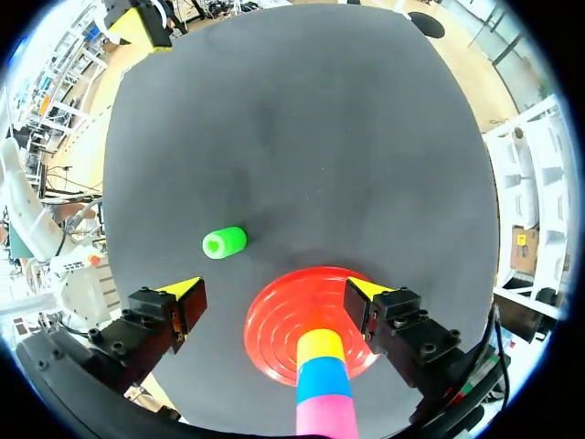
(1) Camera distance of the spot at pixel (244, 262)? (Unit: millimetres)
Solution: Around 202mm.
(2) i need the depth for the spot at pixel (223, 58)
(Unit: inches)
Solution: Approximately 8.4in.
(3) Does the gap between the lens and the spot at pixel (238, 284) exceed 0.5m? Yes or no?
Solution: no
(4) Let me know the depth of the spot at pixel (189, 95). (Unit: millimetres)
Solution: 219mm or so.
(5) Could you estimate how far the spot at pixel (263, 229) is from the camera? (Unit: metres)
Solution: The camera is 0.200m from the spot at pixel (263, 229).
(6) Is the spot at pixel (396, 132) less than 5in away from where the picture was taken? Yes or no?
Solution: no
